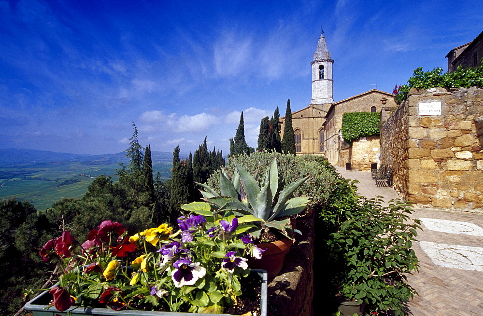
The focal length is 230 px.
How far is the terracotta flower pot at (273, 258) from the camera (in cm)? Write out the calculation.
Endpoints: (288, 238), (268, 277)
Actual span ~ 28.8 cm
Apparent span = sqrt((288 - 268)**2 + (277 - 238)**2) = 44 px
Depth = focal length * actual span / apparent span = 230 * 28.8 / 44 = 150.5 cm
